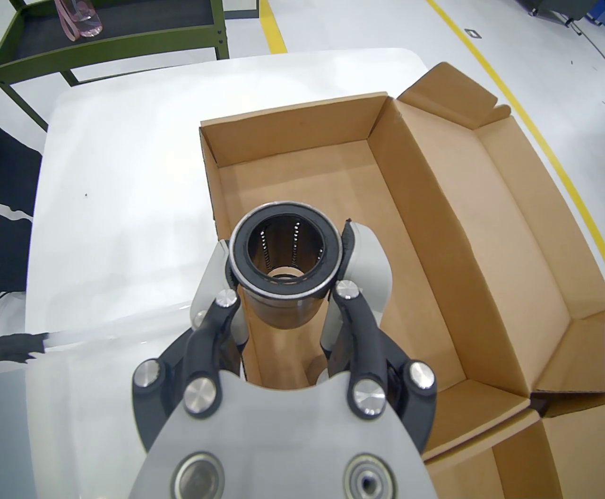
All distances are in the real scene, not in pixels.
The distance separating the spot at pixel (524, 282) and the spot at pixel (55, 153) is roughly 22.8in.
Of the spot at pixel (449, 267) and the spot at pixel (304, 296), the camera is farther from the spot at pixel (449, 267).
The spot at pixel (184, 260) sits 9.6in from the camera.
